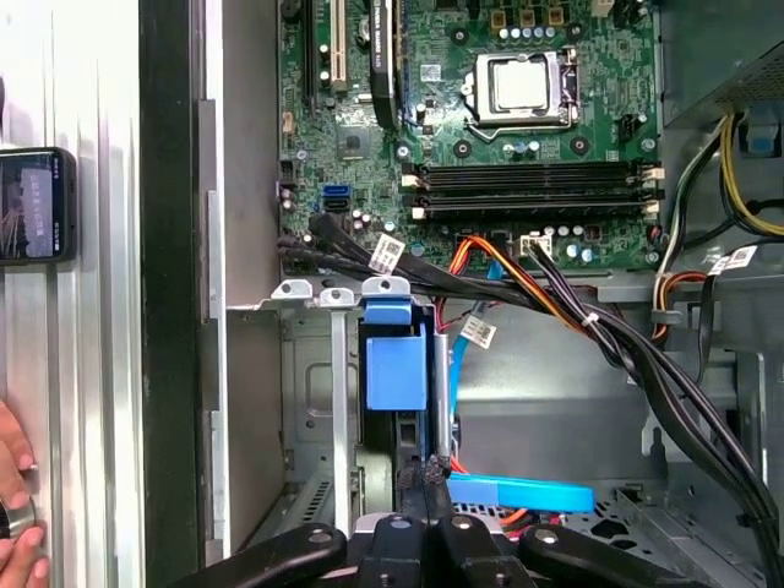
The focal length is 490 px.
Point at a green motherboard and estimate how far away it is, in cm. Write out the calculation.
Location: (333, 140)
Opposite edges: (281, 135), (657, 135)
Span in pixels = 657 - 281 = 376 px
True span ≈ 24.3 cm
Depth = focal length · true span / span in pixels = 490 · 24.3 / 376 = 31.7 cm
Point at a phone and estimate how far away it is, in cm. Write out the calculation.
Location: (37, 174)
Opposite edges: (37, 148), (37, 262)
Span in pixels = 262 - 148 = 114 px
True span ≈ 7.9 cm
Depth = focal length · true span / span in pixels = 490 · 7.9 / 114 = 34.0 cm
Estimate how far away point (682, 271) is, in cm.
31.0
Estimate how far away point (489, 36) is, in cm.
31.3
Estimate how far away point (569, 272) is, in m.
0.312
